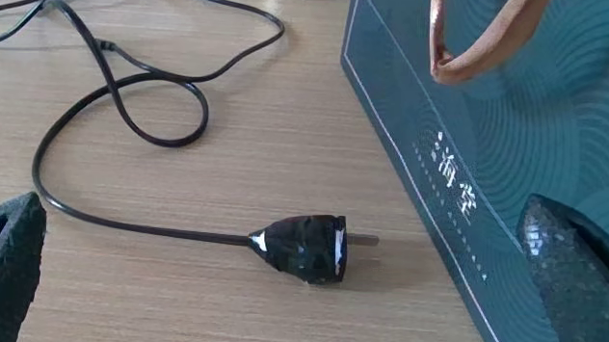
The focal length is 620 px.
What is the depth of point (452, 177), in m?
0.276
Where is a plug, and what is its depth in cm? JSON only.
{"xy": [302, 243], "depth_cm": 28.3}
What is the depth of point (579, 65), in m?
0.190
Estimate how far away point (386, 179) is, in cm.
33.6
